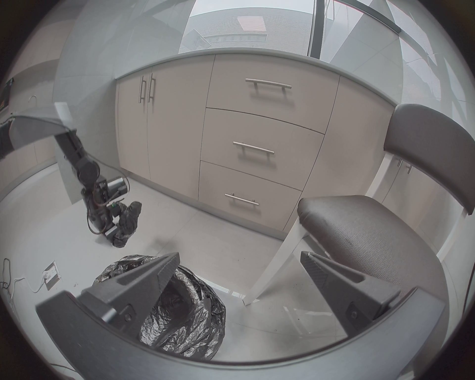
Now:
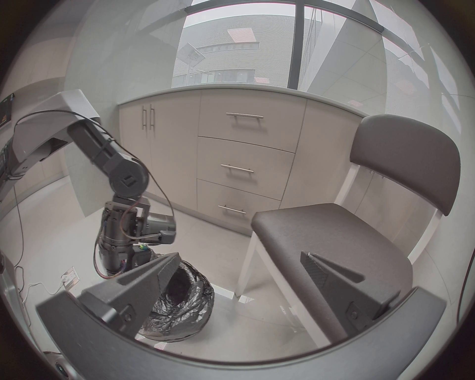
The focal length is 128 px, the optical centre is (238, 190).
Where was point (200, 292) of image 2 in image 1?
[208, 315]
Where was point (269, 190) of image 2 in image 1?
[290, 177]
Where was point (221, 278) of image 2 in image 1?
[225, 281]
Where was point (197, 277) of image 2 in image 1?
[201, 293]
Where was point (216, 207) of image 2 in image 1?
[221, 195]
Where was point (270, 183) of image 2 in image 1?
[292, 168]
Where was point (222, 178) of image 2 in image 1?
[232, 160]
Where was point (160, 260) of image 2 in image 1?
on the gripper
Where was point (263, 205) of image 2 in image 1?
[280, 196]
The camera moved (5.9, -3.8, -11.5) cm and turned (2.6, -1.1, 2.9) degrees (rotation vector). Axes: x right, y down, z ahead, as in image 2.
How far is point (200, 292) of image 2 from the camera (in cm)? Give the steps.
In image 1: (208, 315)
Lens distortion: too large to triangulate
Depth by eye ≈ 26.0 cm
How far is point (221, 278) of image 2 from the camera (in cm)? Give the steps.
In image 1: (225, 281)
Lens distortion: too large to triangulate
Depth by eye ≈ 52.7 cm
